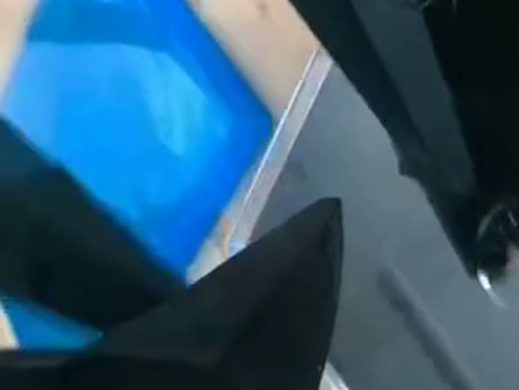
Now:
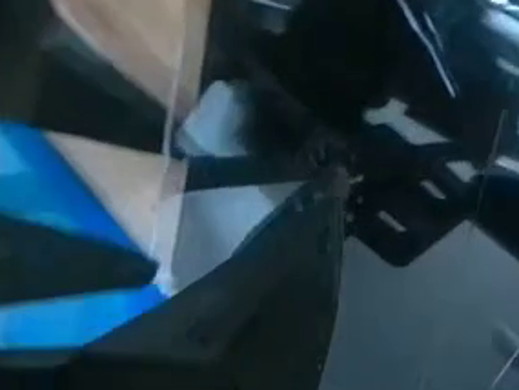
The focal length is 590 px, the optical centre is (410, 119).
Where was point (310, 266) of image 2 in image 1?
on the gripper
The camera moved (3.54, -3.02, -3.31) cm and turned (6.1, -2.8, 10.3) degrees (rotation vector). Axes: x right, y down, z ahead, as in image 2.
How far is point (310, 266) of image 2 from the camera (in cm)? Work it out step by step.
Match in image 1: it moves with the camera, so can't triangulate
Depth by eye ≈ 8.3 cm
